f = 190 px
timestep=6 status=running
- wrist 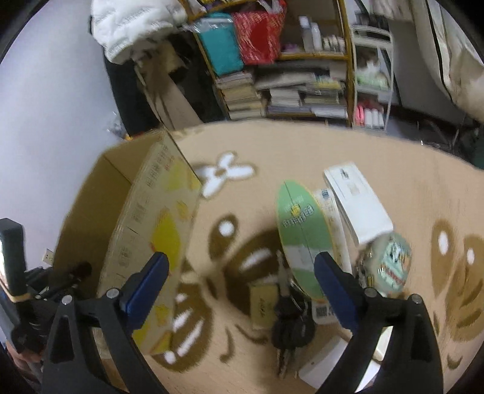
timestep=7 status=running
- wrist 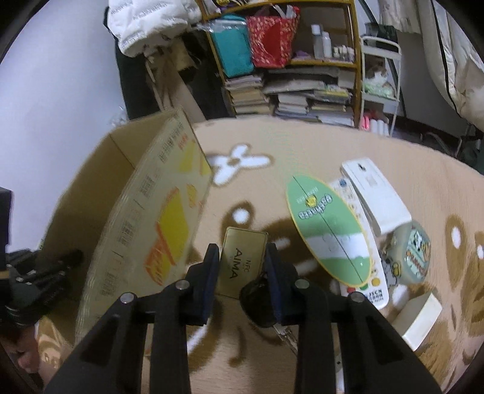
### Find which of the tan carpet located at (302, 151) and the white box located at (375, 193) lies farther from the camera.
The tan carpet.

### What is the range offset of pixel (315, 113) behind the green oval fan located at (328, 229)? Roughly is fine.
~692 millimetres.

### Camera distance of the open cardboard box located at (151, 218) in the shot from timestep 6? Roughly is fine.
~172 millimetres.

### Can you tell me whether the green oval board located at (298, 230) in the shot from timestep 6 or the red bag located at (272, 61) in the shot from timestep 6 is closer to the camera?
The green oval board.

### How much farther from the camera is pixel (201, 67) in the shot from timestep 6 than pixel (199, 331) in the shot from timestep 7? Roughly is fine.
715 millimetres.

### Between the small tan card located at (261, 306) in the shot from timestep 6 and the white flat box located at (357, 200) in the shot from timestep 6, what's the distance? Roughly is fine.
~159 millimetres.

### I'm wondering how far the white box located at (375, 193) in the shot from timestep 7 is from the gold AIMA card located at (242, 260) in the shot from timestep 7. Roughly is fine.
~168 millimetres.

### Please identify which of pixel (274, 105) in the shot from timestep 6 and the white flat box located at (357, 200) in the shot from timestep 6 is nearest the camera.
The white flat box located at (357, 200) in the shot from timestep 6.

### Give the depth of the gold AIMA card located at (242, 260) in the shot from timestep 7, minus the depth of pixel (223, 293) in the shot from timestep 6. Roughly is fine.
-64 millimetres.

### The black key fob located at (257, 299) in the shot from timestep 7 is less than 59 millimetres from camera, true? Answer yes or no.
No.

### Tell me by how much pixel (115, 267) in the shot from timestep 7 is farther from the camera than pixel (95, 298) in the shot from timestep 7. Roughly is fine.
~24 millimetres.

